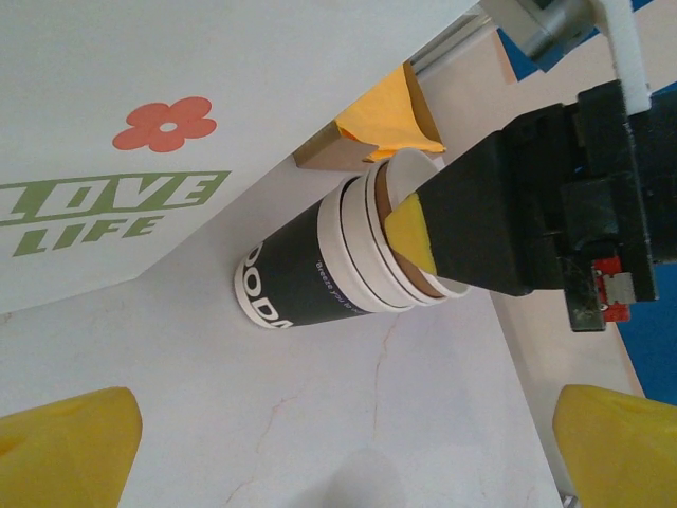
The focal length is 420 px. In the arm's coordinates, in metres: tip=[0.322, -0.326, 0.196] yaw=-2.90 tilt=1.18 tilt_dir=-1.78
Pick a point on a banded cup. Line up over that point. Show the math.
Banded cup: at (307, 286)
Where the gripper would land: (83, 458)
Gap right in the image: about 0.067 m
Gap up in the image: about 0.087 m
Image right, in the arm's axes = (cos(yaw), sin(yaw)) = (cos(-2.90), sin(-2.90)) = (-0.971, -0.239)
Image up, in the arm's axes = (-sin(yaw), cos(yaw)) = (0.239, -0.971)
Move = gap right * image right + gap up * image up = 0.067 * (-0.971, -0.239) + 0.087 * (0.239, -0.971) = (-0.044, -0.100) m
Goal = tip + move = (0.322, -0.326) + (-0.044, -0.100) = (0.278, -0.426) m
Distance to move = sqrt((-0.044)^2 + (-0.100)^2) = 0.109 m
Already lined up (within 0.02 m)? 0.109 >= 0.02, so no
